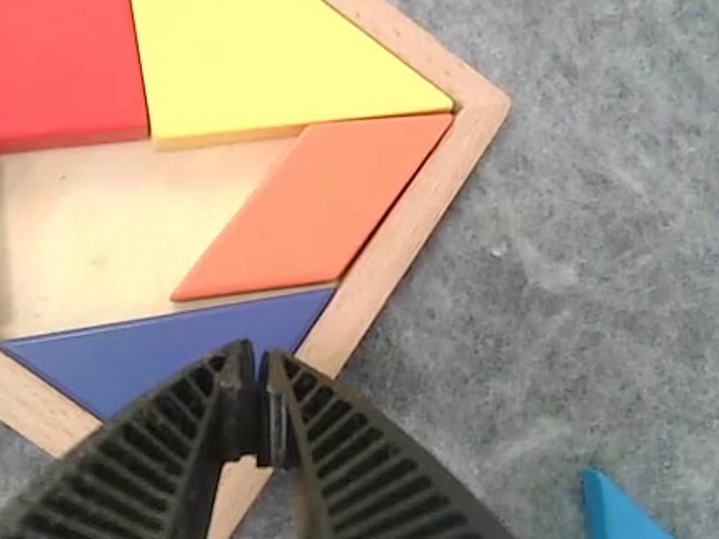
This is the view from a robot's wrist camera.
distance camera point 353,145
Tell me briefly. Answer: Along the camera's viewing axis, point 353,145 is 16.5 cm out.
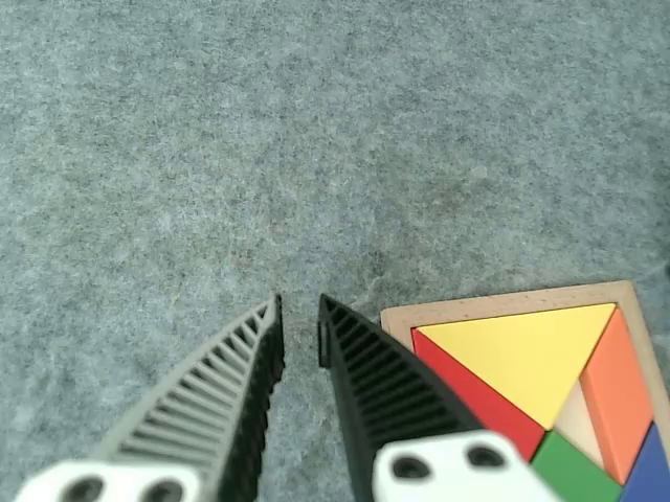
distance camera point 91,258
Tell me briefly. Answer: Along the camera's viewing axis, point 91,258 is 20.4 cm out.
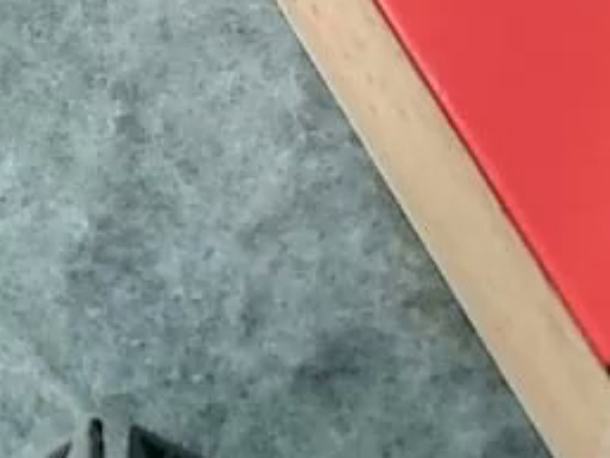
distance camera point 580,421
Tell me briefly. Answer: Along the camera's viewing axis, point 580,421 is 14.2 cm out.
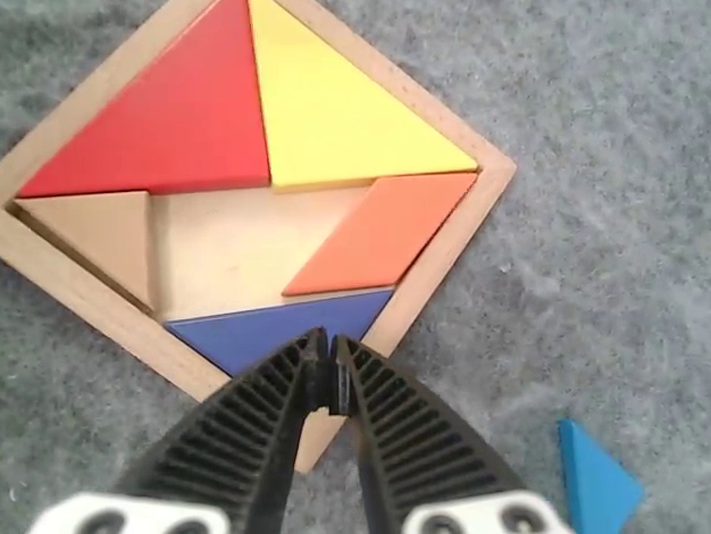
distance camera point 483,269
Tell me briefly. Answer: Along the camera's viewing axis, point 483,269 is 17.7 cm out.
